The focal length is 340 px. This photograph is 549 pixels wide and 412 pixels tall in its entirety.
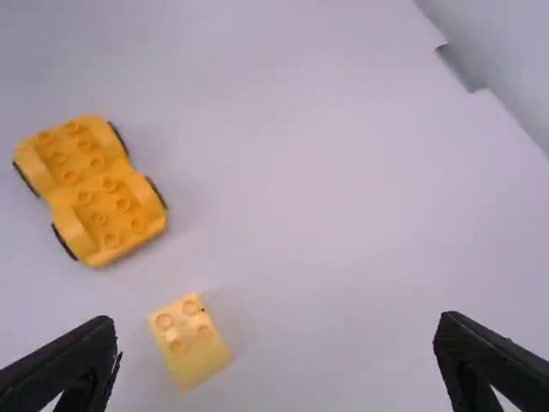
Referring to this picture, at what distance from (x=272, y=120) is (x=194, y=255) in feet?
0.429

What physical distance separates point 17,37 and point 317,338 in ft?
1.036

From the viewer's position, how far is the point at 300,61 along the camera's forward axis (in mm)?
318

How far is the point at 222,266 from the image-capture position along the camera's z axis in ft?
0.754

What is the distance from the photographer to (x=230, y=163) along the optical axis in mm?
260

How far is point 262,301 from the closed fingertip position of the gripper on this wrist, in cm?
13.6

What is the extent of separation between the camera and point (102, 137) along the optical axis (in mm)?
210

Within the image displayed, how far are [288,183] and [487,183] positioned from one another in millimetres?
201

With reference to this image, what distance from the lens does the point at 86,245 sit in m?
0.189

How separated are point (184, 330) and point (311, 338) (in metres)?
0.086

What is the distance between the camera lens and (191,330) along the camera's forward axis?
7.65 inches

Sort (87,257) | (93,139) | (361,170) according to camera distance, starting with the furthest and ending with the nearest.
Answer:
1. (361,170)
2. (93,139)
3. (87,257)

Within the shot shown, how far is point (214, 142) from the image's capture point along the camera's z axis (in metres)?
0.263

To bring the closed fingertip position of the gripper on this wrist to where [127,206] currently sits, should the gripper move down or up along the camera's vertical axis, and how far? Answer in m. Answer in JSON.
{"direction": "up", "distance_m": 0.037}

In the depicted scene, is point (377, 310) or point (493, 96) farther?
point (493, 96)

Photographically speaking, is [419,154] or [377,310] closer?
[377,310]

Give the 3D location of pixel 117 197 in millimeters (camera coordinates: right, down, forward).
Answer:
(-97, -7, 206)

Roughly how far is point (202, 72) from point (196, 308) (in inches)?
7.68

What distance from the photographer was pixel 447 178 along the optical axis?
0.309 meters

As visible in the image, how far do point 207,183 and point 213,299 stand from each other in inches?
3.30

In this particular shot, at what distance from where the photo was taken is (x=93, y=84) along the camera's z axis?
256 millimetres

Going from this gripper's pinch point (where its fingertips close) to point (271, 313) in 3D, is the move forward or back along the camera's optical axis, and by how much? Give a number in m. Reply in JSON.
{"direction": "forward", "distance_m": 0.131}

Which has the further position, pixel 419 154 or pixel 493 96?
pixel 493 96

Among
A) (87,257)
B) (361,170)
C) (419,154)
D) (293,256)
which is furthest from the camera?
(419,154)

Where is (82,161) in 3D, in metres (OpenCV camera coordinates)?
(-0.121, -0.030, 0.209)

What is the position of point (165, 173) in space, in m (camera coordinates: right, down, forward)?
(-0.080, -0.026, 0.244)

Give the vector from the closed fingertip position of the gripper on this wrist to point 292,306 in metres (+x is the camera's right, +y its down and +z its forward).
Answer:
(0.011, 0.032, 0.137)
